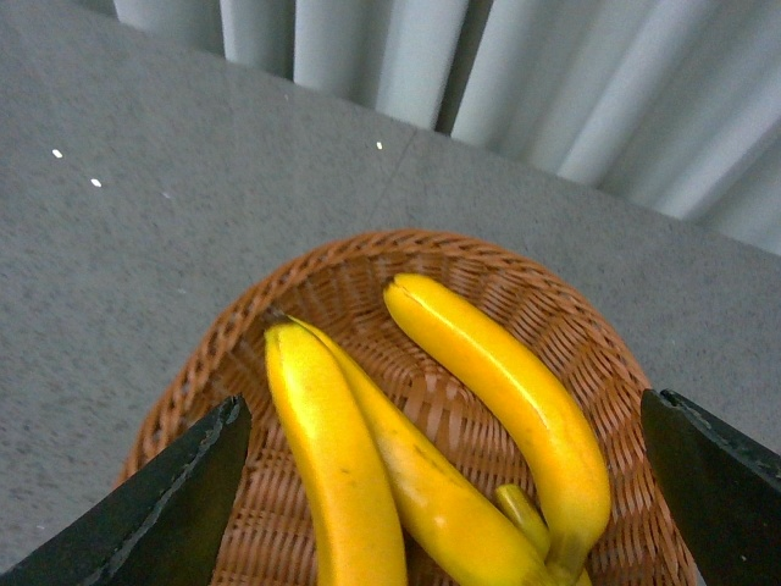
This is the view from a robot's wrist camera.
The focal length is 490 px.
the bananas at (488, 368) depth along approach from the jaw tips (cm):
15.4
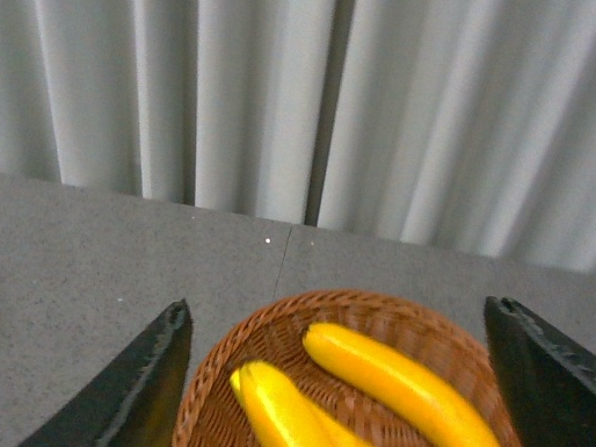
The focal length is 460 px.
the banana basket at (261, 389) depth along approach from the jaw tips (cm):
12.8
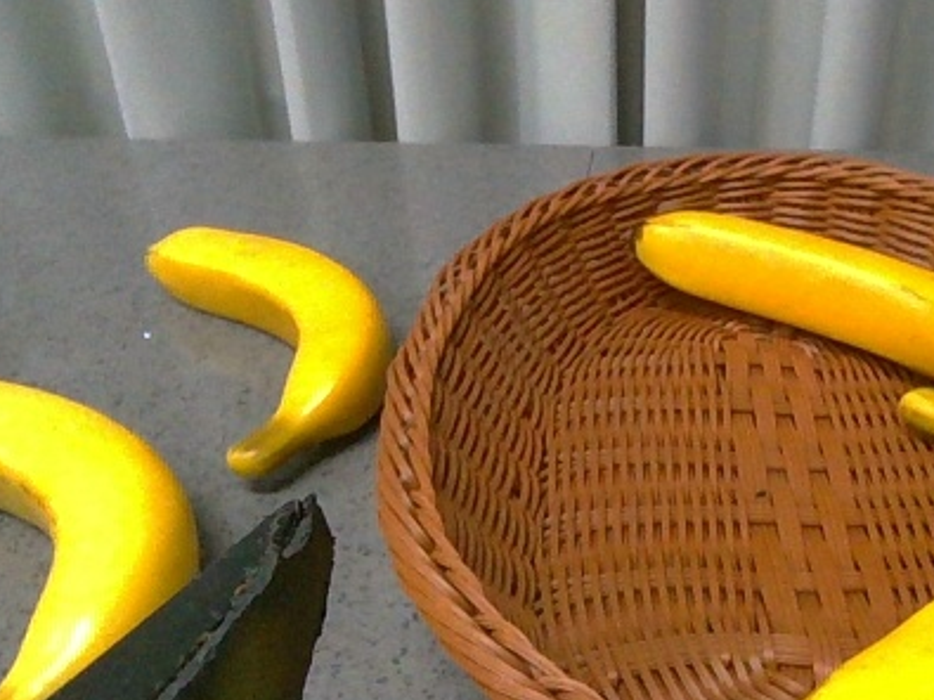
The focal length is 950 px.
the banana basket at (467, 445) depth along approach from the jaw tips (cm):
16.3
